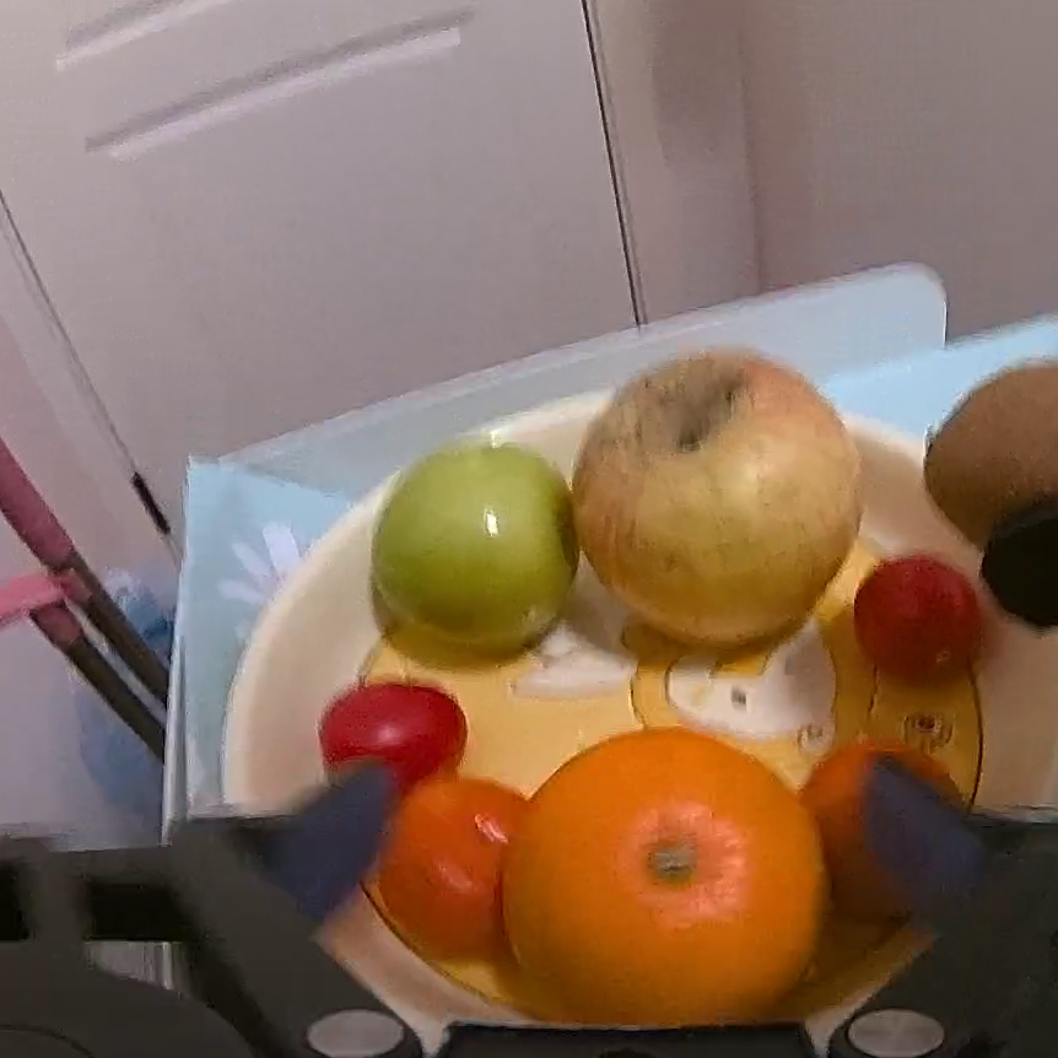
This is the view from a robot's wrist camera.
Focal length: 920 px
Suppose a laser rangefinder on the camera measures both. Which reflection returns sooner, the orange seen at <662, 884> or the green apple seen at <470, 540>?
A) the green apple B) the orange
B) the orange

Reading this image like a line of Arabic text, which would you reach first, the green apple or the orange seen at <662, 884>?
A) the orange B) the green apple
A) the orange

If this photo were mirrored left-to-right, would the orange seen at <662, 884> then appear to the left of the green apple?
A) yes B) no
A) yes

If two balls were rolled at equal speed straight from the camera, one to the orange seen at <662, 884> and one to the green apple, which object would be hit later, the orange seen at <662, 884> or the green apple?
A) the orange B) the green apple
B) the green apple

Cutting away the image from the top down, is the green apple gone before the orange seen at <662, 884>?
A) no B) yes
B) yes

